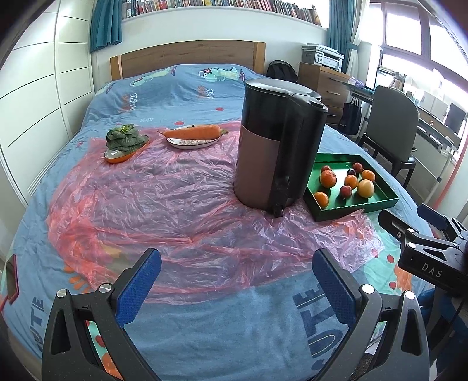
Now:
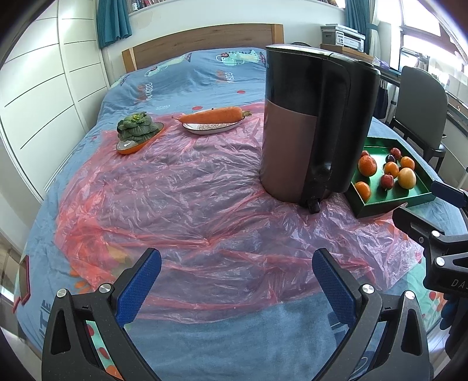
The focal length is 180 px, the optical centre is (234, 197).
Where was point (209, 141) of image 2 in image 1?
[191, 156]
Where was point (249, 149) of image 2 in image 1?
[225, 164]
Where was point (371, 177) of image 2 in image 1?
[331, 188]
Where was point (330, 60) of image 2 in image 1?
[291, 99]
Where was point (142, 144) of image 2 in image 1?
[129, 155]
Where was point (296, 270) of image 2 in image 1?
[263, 260]
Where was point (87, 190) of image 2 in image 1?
[78, 193]
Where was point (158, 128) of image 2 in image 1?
[144, 140]
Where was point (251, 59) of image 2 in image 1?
[232, 77]
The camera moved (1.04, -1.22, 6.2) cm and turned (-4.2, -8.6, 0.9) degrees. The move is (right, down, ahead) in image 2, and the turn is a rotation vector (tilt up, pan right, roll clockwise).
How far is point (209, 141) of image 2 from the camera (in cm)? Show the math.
Match in image 1: (191, 156)
Lens distortion: small
Without the rotation = (191, 156) rotated by (4.2, 8.6, -0.9) degrees = (218, 144)
Shift in x = 218 - 209 = 9 px, too small to triangulate
Depth by eye ≈ 41.6 cm
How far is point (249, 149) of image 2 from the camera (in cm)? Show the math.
Match in image 1: (225, 164)
Lens distortion: small
Without the rotation = (225, 164) rotated by (4.2, 8.6, -0.9) degrees = (252, 150)
Shift in x = 252 - 249 = 3 px, too small to triangulate
Depth by eye ≈ 37.9 cm
